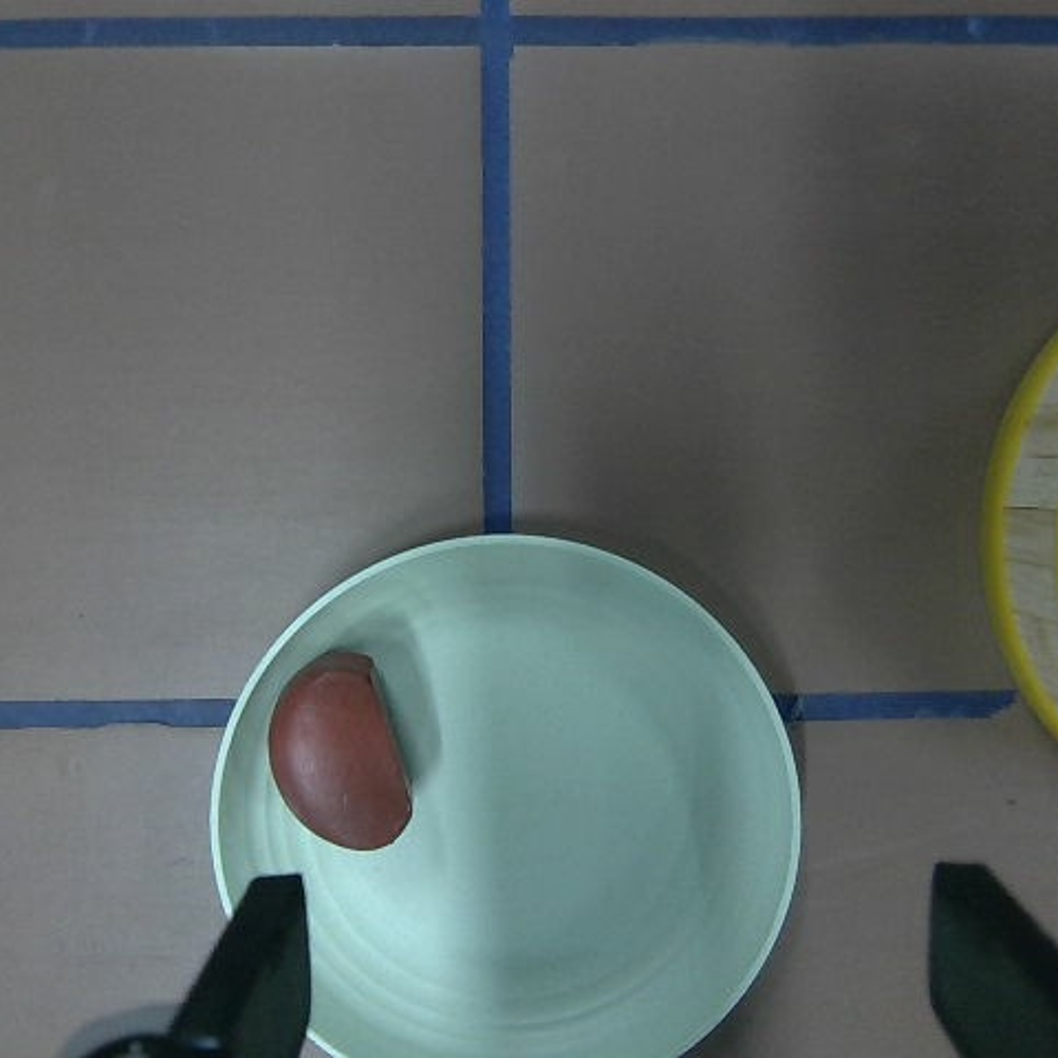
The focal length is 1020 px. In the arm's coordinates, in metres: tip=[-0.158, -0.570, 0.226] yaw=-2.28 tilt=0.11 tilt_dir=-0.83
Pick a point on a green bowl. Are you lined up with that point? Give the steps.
Green bowl: at (578, 898)
Where the gripper would land: (566, 693)
Offset right in the image ≈ 0.003 m
Offset up in the image ≈ -0.074 m
Image right, in the arm's axes = (cos(yaw), sin(yaw)) = (cos(-2.28), sin(-2.28)) = (-0.651, -0.759)
Image up, in the arm's axes = (-sin(yaw), cos(yaw)) = (0.759, -0.651)
Move = offset right × image right + offset up × image up = 0.003 × (-0.651, -0.759) + (-0.074) × (0.759, -0.651) = (-0.058, 0.046) m
Goal = tip + move = (-0.158, -0.570) + (-0.058, 0.046) = (-0.216, -0.524) m
Length of the move = √((-0.058)² + 0.046²) = 0.074 m
Lined up (within 0.02 m)? 0.074 ≥ 0.02, so no
